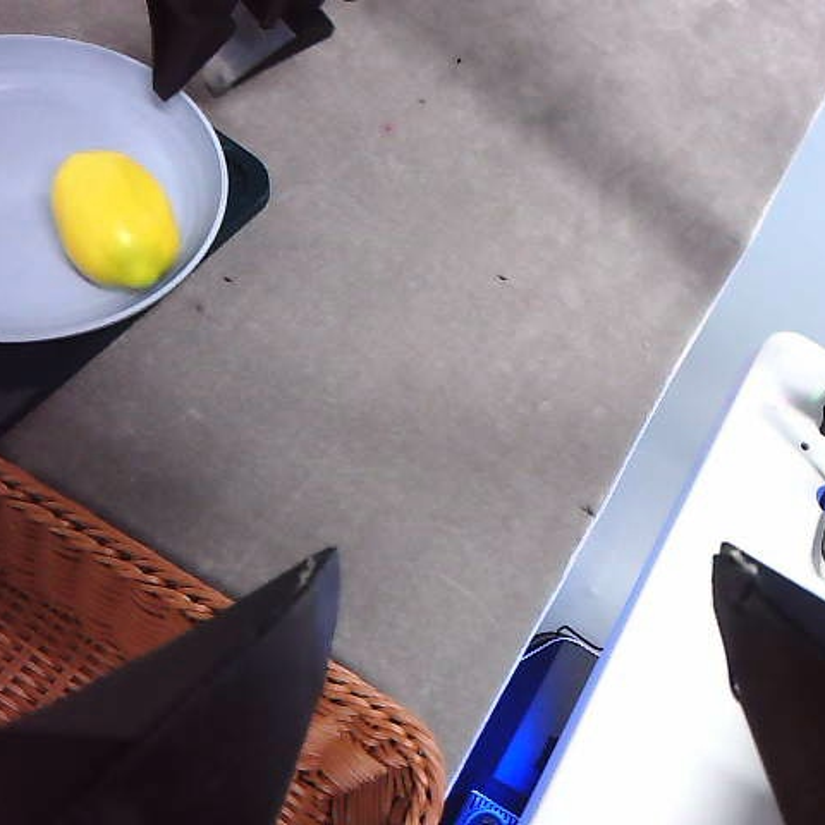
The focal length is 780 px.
(1) Based on this wrist cam shot, is the lemon left of where the TCP is now?
1: Yes
2: No
Solution: 1
(2) Based on this wrist cam shot, is the brown wicker basket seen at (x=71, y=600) left of where the TCP is now?
1: Yes
2: No
Solution: 1
(3) What is the vertical displacement of the brown wicker basket from the gripper axis in the gripper's frame?
1: up 0.13 metres
2: down 0.13 metres
Solution: 2
(4) fingertips to the lemon, forward component along the gripper's axis only?
1: 0.29 metres
2: 0.45 metres
Solution: 1
